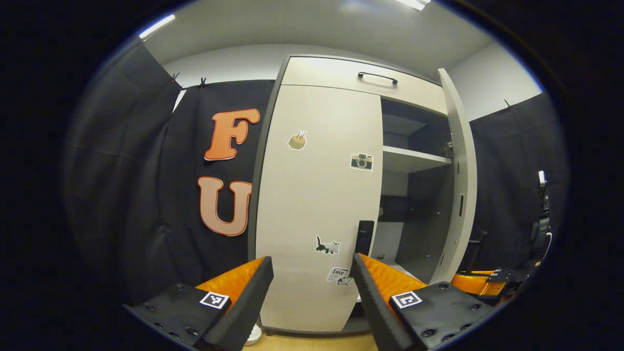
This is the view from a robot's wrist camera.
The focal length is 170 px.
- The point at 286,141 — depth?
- 34.7 centimeters
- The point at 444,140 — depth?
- 38.8 centimeters
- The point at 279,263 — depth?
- 31.3 centimeters
